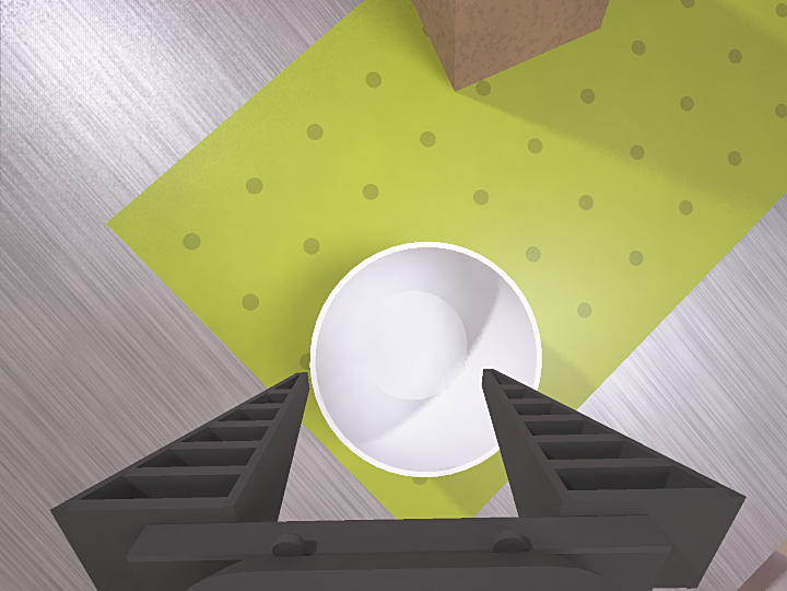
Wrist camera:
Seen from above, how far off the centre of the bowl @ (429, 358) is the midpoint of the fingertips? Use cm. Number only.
2
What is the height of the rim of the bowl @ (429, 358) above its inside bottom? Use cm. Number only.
5
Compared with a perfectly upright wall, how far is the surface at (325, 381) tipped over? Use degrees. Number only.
8
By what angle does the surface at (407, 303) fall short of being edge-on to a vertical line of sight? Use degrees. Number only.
90
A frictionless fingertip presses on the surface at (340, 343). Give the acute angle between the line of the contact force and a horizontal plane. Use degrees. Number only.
29
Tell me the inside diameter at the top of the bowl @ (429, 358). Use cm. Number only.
10
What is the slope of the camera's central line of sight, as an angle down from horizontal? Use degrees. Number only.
85
